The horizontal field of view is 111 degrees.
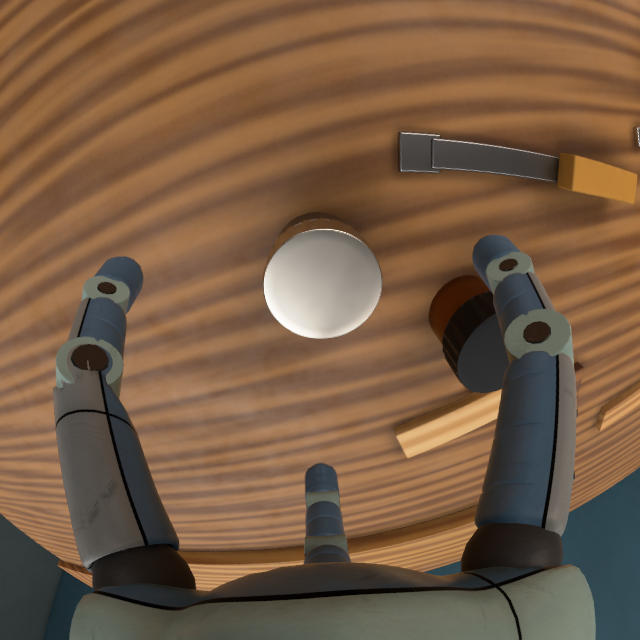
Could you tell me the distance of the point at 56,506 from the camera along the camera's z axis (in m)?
0.41

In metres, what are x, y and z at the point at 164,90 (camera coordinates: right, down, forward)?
(-0.102, -0.151, 0.164)

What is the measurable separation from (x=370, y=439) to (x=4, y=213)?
1.360 feet

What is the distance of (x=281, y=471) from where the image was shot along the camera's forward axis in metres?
0.34

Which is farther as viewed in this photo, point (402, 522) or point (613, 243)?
point (402, 522)

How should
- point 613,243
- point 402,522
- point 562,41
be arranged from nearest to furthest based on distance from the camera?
1. point 562,41
2. point 613,243
3. point 402,522

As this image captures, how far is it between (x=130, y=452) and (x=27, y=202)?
27.0 centimetres

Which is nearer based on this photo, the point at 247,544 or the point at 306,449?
the point at 306,449

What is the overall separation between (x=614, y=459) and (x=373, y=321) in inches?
26.39

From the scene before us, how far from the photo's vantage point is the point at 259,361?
267 mm

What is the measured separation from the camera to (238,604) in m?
0.02

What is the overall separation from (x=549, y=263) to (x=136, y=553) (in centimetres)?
31.9

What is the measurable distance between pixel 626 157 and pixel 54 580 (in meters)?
3.39

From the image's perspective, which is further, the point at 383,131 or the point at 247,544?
the point at 247,544

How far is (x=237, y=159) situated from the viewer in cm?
19.3

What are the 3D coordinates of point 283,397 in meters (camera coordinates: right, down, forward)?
(-0.032, 0.069, 0.287)

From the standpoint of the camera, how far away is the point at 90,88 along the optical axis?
0.502 ft

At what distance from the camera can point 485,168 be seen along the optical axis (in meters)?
0.19

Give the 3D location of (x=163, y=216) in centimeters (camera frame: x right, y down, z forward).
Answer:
(-10.9, -7.2, 20.6)

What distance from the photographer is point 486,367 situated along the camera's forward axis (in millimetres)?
202

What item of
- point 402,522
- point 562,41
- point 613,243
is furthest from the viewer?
point 402,522

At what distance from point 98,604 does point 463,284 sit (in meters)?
0.25

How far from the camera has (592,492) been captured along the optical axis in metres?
0.52
